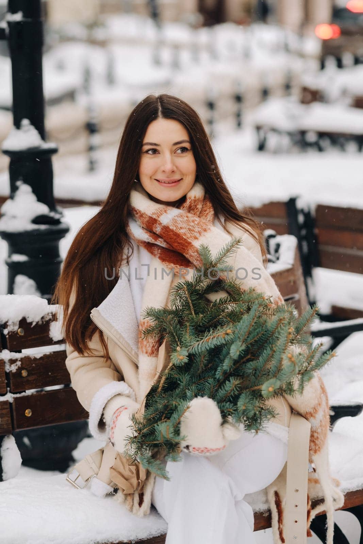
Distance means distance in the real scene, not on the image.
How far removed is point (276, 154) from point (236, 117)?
3.89 meters

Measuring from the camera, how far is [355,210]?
4293 mm

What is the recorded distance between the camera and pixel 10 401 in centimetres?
264

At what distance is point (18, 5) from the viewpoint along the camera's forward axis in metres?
3.52

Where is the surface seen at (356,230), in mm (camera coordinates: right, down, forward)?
(1051, -252, 4348)

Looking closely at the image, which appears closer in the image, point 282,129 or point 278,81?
point 282,129

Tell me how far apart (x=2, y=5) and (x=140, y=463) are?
22.4 meters

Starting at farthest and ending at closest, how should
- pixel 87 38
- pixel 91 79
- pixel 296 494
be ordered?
pixel 87 38 > pixel 91 79 > pixel 296 494

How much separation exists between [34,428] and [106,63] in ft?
71.5

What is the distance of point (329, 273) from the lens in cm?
543

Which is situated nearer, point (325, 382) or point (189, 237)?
point (189, 237)

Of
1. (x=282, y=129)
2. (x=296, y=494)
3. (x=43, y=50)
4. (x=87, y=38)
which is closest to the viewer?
(x=296, y=494)

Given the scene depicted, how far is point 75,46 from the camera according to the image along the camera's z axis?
2541 centimetres

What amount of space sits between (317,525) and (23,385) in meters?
1.16

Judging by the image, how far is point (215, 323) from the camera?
2.14 meters

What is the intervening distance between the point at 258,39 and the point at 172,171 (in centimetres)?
3335

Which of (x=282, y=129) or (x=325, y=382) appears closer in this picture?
(x=325, y=382)

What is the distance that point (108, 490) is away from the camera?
91.5 inches

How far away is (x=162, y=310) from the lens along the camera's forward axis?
7.19ft

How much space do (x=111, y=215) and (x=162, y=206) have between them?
0.18m

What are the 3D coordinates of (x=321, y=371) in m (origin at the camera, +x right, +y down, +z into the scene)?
(0.77, 0.55, 3.97)

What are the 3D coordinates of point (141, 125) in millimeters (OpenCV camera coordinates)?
(-137, -493, 2441)

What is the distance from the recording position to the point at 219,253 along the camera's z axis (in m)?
2.24
